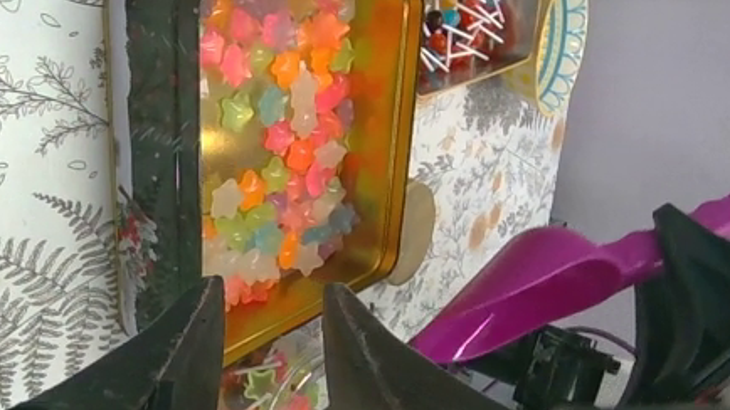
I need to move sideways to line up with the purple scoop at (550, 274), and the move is 13.6 cm to the right.
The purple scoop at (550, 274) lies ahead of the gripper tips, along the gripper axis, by 10.4 cm.
